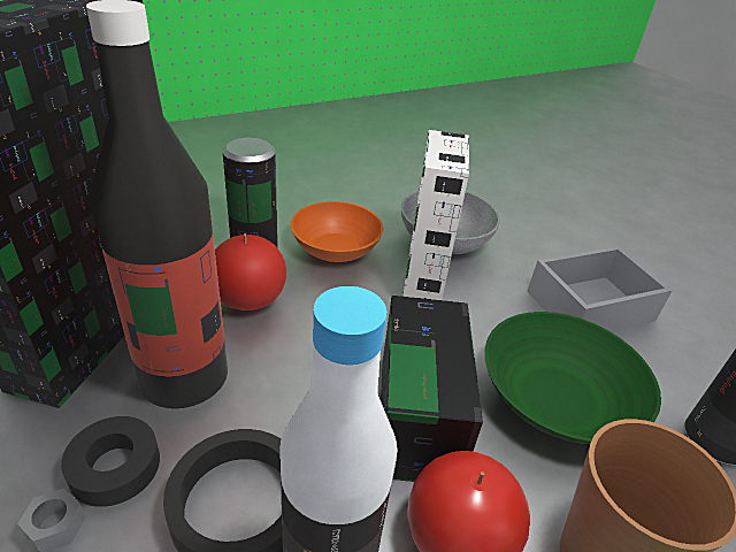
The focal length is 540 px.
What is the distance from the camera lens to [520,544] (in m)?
0.335

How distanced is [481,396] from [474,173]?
45.3 centimetres

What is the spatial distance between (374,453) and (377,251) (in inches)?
16.55

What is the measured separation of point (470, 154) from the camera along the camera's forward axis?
2.964ft

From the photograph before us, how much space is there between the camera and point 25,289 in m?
0.381

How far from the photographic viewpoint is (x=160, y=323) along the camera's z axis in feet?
1.298

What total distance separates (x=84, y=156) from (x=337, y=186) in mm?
408

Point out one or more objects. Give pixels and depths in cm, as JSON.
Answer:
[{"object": "nut", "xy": [46, 510], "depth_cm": 37.1}, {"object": "box", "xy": [429, 382], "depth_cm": 39.4}, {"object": "bowl", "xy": [569, 375], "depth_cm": 51.7}]

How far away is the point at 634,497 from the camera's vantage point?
380mm

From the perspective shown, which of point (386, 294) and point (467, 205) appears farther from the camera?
point (467, 205)

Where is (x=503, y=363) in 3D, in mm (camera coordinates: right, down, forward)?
(126, 82, 506)

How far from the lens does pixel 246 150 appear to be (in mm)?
548

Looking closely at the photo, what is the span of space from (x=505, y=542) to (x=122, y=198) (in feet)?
1.032

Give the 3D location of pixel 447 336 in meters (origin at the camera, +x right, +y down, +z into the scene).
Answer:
(0.064, 0.048, 0.434)

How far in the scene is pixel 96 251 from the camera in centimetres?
44.7

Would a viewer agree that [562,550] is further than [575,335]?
No

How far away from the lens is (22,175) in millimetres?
357

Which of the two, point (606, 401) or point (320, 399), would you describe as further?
point (606, 401)
